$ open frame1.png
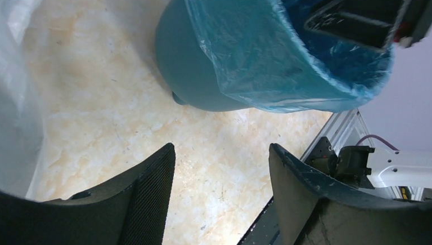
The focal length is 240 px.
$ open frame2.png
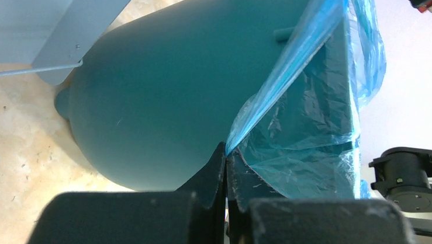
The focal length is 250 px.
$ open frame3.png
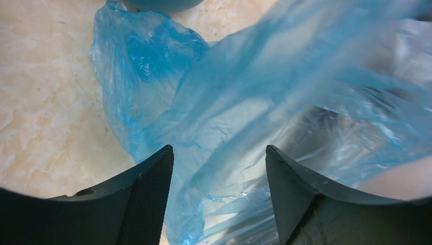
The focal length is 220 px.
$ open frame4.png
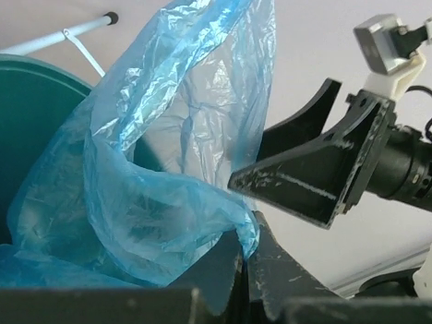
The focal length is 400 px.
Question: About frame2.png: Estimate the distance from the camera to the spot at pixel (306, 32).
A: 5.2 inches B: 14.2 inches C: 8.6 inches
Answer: A: 5.2 inches

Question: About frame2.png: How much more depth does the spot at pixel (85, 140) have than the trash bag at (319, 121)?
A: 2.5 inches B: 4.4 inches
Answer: B: 4.4 inches

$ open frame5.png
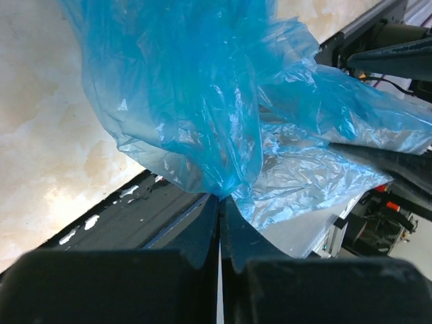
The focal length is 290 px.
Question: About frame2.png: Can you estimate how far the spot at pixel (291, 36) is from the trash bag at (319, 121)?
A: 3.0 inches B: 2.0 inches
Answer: B: 2.0 inches

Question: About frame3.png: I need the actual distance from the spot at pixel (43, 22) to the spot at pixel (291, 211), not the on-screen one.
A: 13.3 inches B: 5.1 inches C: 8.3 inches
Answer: A: 13.3 inches

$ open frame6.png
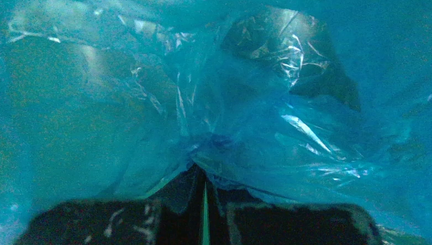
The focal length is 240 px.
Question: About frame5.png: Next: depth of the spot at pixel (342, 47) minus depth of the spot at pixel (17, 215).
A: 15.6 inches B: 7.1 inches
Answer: B: 7.1 inches

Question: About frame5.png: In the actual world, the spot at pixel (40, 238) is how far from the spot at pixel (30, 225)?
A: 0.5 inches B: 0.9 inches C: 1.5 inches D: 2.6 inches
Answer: A: 0.5 inches

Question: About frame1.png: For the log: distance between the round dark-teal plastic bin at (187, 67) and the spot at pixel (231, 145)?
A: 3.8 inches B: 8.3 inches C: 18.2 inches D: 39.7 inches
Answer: B: 8.3 inches

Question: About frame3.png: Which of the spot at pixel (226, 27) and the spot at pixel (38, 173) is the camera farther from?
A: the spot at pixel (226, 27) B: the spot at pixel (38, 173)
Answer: A: the spot at pixel (226, 27)

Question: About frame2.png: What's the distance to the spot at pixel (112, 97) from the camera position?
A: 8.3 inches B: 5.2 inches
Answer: A: 8.3 inches

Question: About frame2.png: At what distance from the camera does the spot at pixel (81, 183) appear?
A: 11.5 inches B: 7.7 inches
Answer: A: 11.5 inches

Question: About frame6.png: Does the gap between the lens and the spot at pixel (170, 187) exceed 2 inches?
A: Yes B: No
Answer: A: Yes

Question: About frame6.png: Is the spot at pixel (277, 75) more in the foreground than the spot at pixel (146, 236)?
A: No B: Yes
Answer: A: No

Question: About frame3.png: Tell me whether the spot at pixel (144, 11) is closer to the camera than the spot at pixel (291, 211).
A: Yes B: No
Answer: B: No

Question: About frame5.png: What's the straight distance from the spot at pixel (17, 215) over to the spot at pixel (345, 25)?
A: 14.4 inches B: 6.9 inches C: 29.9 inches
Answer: A: 14.4 inches

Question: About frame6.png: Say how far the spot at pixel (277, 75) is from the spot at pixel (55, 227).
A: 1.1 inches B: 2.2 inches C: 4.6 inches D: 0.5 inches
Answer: C: 4.6 inches

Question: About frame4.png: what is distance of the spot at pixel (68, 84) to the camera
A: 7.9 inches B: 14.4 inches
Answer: B: 14.4 inches

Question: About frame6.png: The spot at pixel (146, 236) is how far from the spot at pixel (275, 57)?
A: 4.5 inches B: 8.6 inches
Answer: A: 4.5 inches

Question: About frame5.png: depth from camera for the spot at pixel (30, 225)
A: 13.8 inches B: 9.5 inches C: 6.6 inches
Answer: C: 6.6 inches

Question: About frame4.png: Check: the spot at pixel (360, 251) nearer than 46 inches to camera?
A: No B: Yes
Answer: B: Yes

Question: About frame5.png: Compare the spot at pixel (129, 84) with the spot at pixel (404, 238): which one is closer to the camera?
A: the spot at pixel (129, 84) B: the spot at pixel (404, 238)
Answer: A: the spot at pixel (129, 84)

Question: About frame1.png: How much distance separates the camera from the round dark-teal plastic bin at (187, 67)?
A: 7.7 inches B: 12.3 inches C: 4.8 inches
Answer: B: 12.3 inches

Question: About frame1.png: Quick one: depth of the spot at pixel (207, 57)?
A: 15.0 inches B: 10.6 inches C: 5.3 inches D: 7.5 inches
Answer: B: 10.6 inches

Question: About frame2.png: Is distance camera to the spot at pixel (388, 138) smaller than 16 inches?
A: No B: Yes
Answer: A: No

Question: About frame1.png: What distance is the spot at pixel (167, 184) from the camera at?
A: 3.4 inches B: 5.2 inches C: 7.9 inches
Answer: B: 5.2 inches

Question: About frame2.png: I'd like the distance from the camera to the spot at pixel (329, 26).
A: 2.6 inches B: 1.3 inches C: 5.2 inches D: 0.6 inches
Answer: C: 5.2 inches

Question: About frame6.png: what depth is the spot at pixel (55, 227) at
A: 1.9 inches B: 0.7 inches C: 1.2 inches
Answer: C: 1.2 inches

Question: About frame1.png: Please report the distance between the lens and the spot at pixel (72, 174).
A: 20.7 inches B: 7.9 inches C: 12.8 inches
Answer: C: 12.8 inches

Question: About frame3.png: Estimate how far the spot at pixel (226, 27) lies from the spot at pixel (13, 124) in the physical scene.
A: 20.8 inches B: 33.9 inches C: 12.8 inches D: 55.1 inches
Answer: C: 12.8 inches

